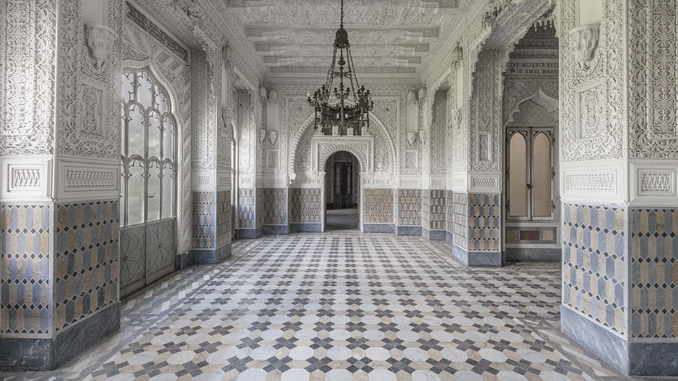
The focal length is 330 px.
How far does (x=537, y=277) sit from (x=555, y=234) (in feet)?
4.84

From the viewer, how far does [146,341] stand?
2.78m

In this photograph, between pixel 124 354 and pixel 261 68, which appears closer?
pixel 124 354

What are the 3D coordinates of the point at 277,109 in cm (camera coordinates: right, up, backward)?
(-159, 208, -859)

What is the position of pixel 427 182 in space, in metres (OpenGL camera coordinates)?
(2.18, 0.19, -8.27)

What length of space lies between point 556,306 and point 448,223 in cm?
417

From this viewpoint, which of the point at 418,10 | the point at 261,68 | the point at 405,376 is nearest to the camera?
the point at 405,376

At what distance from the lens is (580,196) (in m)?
2.74

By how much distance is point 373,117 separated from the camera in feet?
28.5

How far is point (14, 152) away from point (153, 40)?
272 cm

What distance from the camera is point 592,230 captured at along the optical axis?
2.64 meters

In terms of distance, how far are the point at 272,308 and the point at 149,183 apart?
7.96 ft

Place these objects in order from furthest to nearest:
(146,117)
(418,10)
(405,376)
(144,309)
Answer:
(418,10), (146,117), (144,309), (405,376)

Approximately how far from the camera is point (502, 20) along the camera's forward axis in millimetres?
4504

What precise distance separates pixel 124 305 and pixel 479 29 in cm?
580

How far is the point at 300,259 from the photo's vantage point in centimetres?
584

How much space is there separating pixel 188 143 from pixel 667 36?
5.53 meters

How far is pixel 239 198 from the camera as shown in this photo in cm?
792

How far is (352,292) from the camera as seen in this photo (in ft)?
13.4

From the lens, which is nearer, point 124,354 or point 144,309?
point 124,354

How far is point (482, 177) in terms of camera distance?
5426 millimetres

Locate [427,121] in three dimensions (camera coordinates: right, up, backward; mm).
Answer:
(2155, 1677, -8109)
